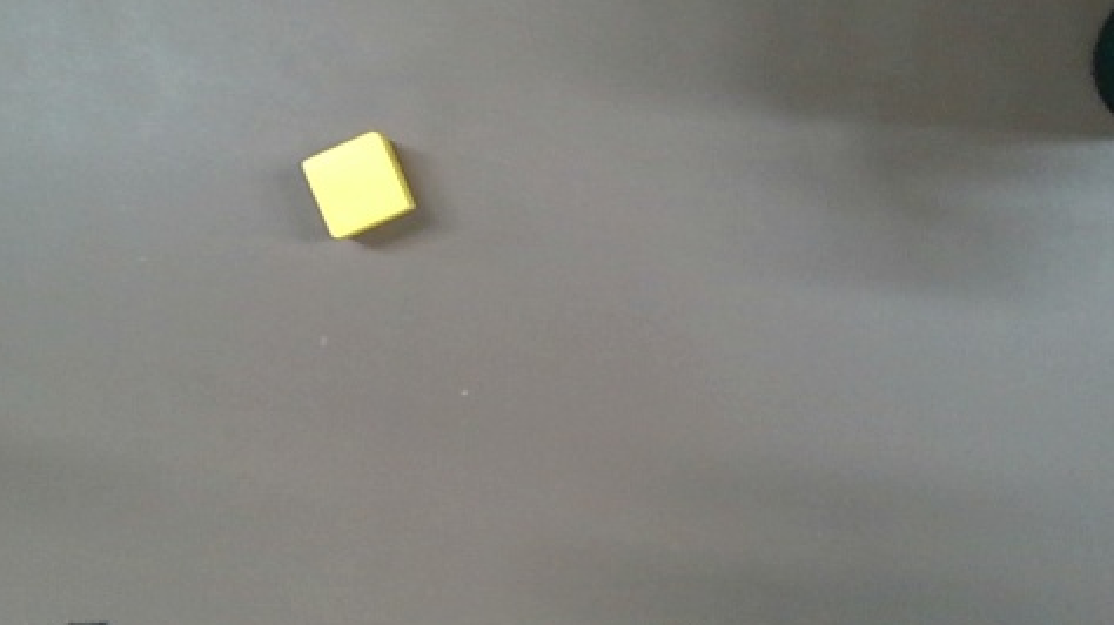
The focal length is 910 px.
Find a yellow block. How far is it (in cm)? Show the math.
Location: (356, 177)
Edges: (318, 201), (401, 166)
Size in the image = √((401 − 318)² + (201 − 166)²) = 90 px
Real size ≈ 5.3 cm
Depth = focal length × real size ÷ size in the image = 910 × 5.3 ÷ 90 = 53.6 cm
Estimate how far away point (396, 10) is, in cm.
56.9
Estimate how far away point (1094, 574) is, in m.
0.586
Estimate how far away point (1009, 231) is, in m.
0.564
